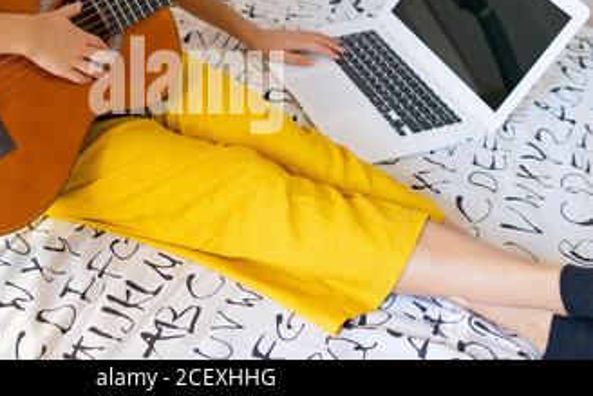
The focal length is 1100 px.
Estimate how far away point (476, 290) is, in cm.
151.5
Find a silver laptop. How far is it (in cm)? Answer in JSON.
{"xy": [440, 51], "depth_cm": 188.2}
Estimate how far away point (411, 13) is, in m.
1.95
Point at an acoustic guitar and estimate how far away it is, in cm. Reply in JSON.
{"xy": [13, 103], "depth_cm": 161.6}
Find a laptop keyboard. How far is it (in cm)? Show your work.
Position in the image: (393, 85)
Endpoints: (342, 37), (443, 127)
Apparent size = sqrt((443 - 342)^2 + (127 - 37)^2) = 135 px
Physical size ≈ 23.0 cm
Distance from the camera = focal length * physical size / apparent size = 1100 * 23.0 / 135 = 187.4 cm
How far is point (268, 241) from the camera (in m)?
1.56
